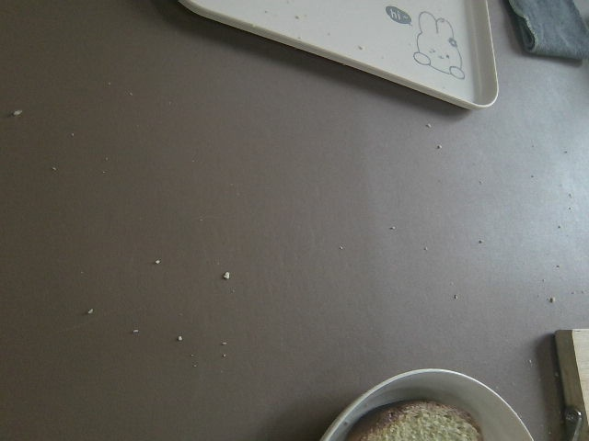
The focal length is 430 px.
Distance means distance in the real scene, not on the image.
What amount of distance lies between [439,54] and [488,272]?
20.2cm

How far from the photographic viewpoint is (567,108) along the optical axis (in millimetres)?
469

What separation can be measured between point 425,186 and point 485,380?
0.503 feet

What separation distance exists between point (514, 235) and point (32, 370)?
0.365m

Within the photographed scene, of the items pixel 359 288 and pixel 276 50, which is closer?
pixel 359 288

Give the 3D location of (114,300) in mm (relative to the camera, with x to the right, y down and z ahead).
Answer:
(-94, 41, 224)

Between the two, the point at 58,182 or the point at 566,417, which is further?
the point at 566,417

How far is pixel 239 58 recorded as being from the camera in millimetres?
300

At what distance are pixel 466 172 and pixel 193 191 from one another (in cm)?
23.7

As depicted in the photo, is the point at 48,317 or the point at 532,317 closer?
the point at 48,317

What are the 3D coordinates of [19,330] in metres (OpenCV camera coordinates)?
(-0.131, 0.051, 0.203)

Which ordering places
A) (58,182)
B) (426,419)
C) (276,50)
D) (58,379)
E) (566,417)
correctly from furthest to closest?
(566,417)
(276,50)
(426,419)
(58,182)
(58,379)

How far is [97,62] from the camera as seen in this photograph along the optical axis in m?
0.255

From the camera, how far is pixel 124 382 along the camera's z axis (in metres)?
0.216

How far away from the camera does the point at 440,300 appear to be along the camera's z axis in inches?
12.53

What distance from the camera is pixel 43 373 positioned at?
20.3 centimetres

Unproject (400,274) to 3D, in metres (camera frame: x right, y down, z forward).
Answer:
(0.076, 0.037, 0.309)

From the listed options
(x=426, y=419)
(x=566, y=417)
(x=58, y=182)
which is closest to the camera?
(x=58, y=182)

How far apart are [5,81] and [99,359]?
0.158 m

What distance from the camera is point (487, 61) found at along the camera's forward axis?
1.349 feet

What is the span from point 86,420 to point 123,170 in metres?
0.131

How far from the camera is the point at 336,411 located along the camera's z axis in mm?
260

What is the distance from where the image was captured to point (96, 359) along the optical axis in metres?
0.213
